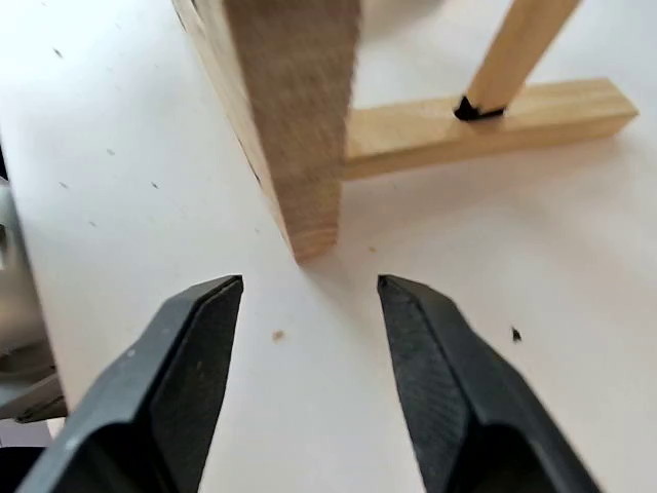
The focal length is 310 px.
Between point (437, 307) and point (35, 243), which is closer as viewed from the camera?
point (437, 307)

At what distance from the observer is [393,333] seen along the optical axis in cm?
9.1

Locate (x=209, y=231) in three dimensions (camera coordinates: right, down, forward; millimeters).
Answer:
(-60, -18, 171)

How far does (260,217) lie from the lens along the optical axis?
0.175m

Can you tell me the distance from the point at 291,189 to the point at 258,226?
0.259ft

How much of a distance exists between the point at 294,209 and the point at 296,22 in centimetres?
6.5

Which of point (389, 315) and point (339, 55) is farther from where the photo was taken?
point (389, 315)

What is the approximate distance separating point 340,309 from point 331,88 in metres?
0.110

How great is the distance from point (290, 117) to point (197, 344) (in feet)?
0.172

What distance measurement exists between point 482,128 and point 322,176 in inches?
4.76

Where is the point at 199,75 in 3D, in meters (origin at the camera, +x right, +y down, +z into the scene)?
(-0.081, -0.128, 0.211)

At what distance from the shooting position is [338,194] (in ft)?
0.368

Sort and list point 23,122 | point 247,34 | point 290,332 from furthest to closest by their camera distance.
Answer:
1. point 23,122
2. point 290,332
3. point 247,34

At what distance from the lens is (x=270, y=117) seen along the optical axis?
0.214 feet

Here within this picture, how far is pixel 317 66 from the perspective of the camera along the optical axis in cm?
5.7

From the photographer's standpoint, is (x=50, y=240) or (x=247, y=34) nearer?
(x=247, y=34)

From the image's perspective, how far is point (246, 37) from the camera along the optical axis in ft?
0.158

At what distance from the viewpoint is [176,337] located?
0.062 m

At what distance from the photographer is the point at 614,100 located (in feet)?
0.594

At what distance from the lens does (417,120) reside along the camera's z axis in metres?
0.166

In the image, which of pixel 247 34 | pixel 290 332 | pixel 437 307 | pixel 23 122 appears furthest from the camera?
pixel 23 122

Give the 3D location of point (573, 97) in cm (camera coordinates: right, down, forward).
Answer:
(14.7, -9.7, 18.0)

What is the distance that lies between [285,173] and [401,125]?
0.105m
